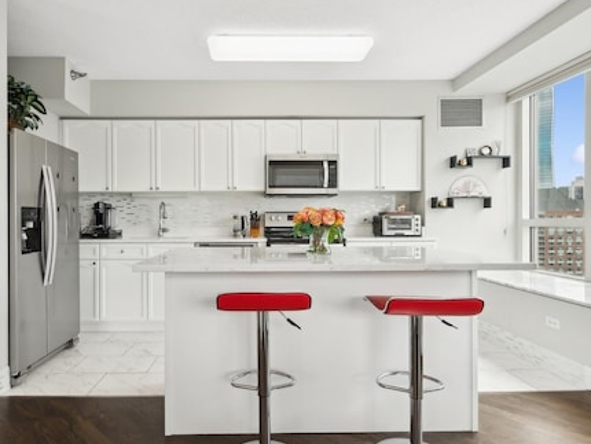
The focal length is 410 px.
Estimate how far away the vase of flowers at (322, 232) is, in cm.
244.5
